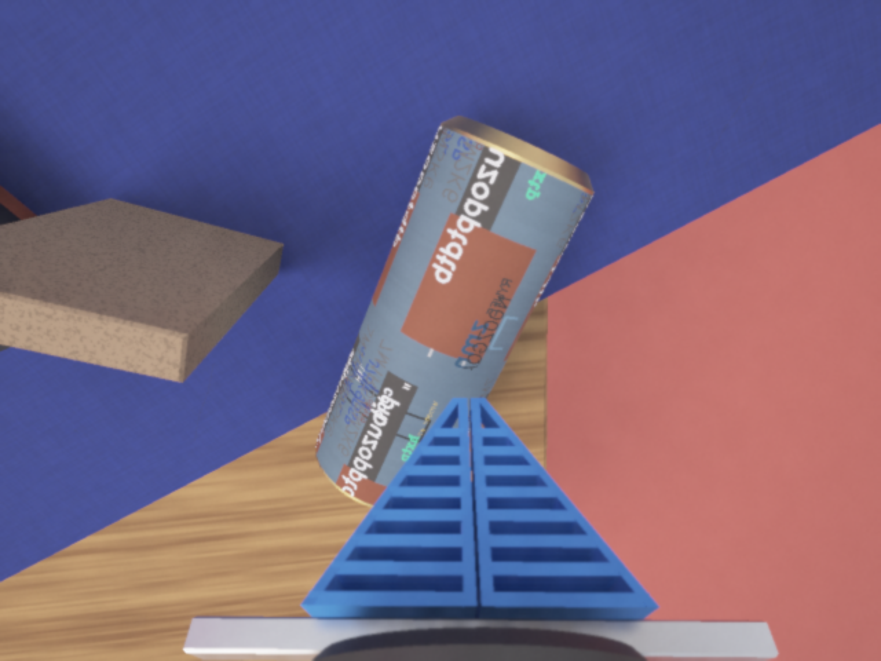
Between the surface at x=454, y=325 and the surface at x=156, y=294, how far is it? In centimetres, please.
8.0cm

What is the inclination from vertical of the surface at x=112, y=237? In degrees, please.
0°

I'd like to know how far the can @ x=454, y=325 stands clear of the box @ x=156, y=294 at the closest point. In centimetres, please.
3.6cm

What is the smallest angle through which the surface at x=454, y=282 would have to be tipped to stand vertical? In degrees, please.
75°

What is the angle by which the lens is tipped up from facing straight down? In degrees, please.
23°

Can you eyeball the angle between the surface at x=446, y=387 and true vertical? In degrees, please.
80°

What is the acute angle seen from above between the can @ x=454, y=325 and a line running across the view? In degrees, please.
67°

